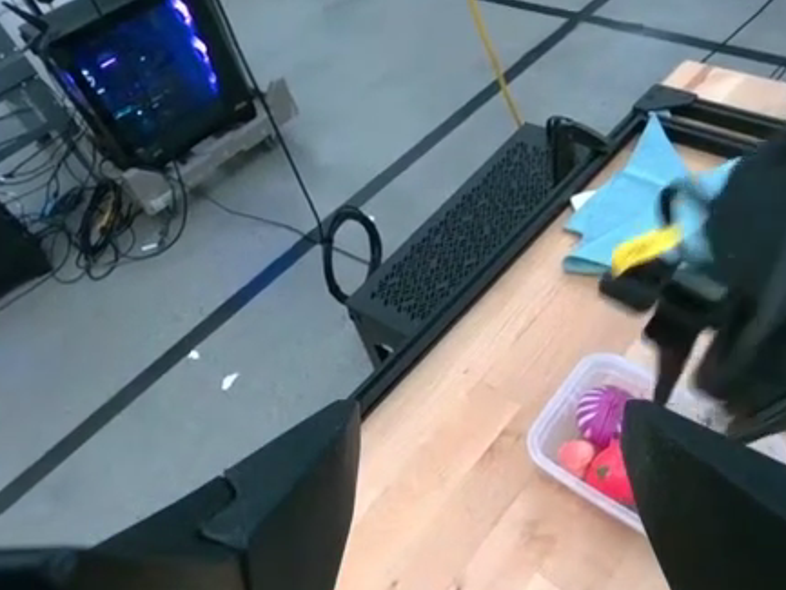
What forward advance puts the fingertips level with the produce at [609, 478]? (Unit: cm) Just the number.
28.8
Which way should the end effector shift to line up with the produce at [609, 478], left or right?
right
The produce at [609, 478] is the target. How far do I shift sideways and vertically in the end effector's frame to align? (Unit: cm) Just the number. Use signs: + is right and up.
(11.7, -20.7)
